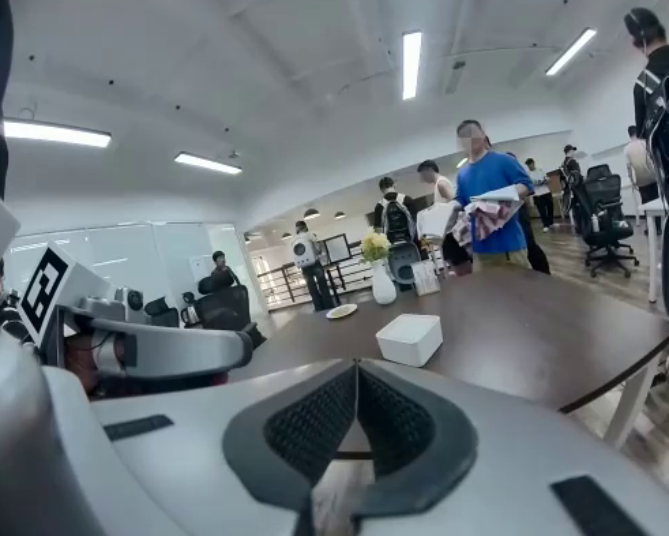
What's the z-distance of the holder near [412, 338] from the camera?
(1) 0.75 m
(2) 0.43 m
(2) 0.43 m
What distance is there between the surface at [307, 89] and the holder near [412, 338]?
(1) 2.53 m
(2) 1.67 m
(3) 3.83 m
(3) 3.83 m
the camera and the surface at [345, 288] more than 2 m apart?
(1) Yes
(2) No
(1) Yes
